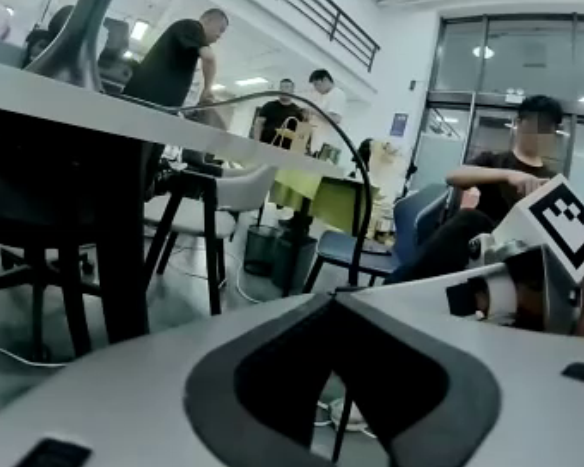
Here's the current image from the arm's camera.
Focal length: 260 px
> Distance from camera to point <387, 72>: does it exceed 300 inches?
No
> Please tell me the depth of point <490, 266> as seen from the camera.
13.5 centimetres
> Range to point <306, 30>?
301.4 centimetres
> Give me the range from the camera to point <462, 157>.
362.2 centimetres
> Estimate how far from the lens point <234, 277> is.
157.4 centimetres
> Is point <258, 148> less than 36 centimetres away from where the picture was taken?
Yes
